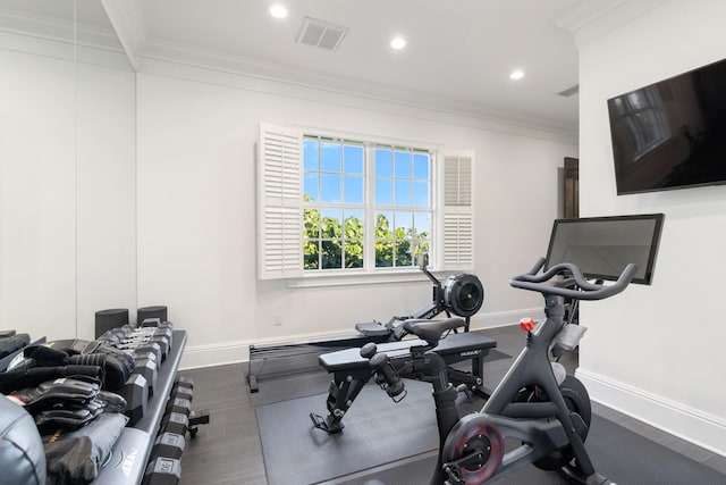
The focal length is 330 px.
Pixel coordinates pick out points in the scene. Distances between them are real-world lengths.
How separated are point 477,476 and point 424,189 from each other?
3.72 metres

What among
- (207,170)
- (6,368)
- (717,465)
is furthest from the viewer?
(207,170)

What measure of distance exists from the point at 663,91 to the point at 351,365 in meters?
2.78

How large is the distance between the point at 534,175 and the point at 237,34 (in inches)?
181

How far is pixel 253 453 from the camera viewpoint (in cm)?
205

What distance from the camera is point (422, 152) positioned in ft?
15.4

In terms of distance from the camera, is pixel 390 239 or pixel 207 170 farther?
pixel 390 239

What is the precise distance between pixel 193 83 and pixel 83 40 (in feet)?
3.89

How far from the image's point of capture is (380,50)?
11.1ft

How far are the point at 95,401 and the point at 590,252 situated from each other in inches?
101

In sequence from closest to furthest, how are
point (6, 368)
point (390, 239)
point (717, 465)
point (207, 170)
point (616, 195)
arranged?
point (6, 368) → point (717, 465) → point (616, 195) → point (207, 170) → point (390, 239)

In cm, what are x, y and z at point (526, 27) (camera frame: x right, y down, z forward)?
(151, -198, 306)

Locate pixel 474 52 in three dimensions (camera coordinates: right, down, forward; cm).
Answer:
(117, -198, 347)

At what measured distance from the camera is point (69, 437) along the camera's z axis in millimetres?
1047

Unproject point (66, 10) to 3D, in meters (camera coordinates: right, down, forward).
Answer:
(-1.90, -1.48, 2.13)

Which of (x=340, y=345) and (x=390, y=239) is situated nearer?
(x=340, y=345)

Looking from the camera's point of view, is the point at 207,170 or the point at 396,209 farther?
the point at 396,209

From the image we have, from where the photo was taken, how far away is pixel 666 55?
2.33 m

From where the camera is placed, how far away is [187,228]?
3436 mm

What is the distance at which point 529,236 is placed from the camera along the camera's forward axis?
5.30 m

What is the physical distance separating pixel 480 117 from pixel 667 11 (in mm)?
2629

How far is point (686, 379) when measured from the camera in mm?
2213

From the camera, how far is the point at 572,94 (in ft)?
14.5
